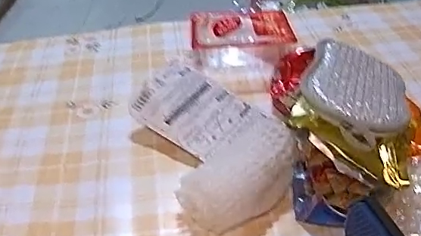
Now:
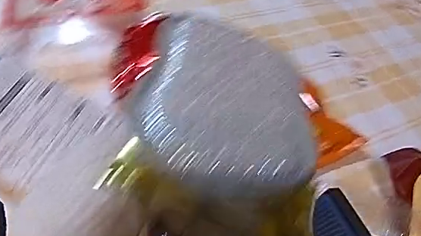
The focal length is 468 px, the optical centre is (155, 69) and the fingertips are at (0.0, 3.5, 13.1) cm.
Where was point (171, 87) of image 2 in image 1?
[324, 74]
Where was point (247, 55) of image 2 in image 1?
[373, 64]
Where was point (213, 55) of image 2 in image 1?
[350, 61]
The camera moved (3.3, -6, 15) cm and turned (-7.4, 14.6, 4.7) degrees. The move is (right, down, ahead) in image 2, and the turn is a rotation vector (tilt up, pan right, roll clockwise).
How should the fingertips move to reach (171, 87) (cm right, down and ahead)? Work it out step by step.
Match in image 1: (324, 74)
Lens distortion: small
With the camera's turn undone = (324, 74) rotated by (7.4, -14.6, -4.7) degrees = (196, 6)
Shift in y = 6 − 87 = -81 px
Pixels from centre = 6 − 69 = -63 px
Depth = (focal length × move down − pixels from centre × move ahead) / shift = (468 × (-6) − (-63) × 15) / (-81) = (-2808 − (-945)) / (-81) = -1863 / (-81) = 23.0 cm
Right of the camera = (x − centre x) × depth / focal length = (171 − 155) × 23.0 / 468 = 0.8 cm
Down from the camera = (y − centre y) × depth / focal length = (87 − 69) × 23.0 / 468 = 0.9 cm
Offset = (right, down, depth) − fingertips = (0.8, 0.9, 23.0) − (0.0, 3.5, 13.1) = (0.8, -2.6, 9.9) cm
If I closed now, would that point be between the fingertips? no
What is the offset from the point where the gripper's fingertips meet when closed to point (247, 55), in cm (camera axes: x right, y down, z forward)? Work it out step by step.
Match in image 1: (373, 64)
Lens distortion: significant, but it mostly cancels in the depth
With the camera's turn undone = (373, 64) rotated by (7.4, -14.6, -4.7) degrees = (239, -6)
Shift in y = -6 − 55 = -61 px
Pixels from centre = -6 − 69 = -75 px
Depth = (focal length × move down − pixels from centre × move ahead) / shift = (468 × (-6) − (-75) × 15) / (-61) = (-2808 − (-1125)) / (-61) = -1683 / (-61) = 27.6 cm
Right of the camera = (x − centre x) × depth / focal length = (247 − 155) × 27.6 / 468 = 5.4 cm
Down from the camera = (y − centre y) × depth / focal length = (55 − 69) × 27.6 / 468 = -0.8 cm
Offset = (right, down, depth) − fingertips = (5.4, -0.8, 27.6) − (0.0, 3.5, 13.1) = (5.4, -4.3, 14.5) cm
If I closed now, would that point be between the fingertips? no
